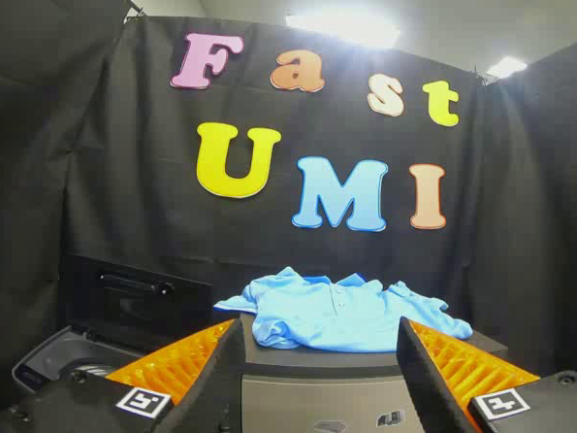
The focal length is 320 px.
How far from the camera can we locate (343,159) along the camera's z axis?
1.20 m

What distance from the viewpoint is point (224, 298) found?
1.12 m

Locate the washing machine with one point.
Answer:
[76, 355]

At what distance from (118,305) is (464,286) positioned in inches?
48.10

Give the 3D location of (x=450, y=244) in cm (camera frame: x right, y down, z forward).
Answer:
(64.4, 13.6, 115.6)

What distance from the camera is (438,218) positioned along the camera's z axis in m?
1.16

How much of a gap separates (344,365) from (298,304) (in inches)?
5.95

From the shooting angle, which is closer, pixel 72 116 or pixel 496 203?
pixel 72 116

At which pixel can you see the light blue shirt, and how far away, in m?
(341,312), 0.502 m

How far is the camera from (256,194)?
120.0 cm

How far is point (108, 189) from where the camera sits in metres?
1.04

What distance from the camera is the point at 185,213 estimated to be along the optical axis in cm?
114.6

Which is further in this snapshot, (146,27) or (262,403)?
(146,27)

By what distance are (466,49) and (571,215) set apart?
2.66m

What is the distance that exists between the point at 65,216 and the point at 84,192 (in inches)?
4.94

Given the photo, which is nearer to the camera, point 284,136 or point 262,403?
point 262,403

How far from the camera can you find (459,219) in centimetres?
116.3

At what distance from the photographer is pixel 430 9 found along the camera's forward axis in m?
2.00

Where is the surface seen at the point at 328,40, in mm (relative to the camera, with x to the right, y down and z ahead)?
(157, -923, 1241)
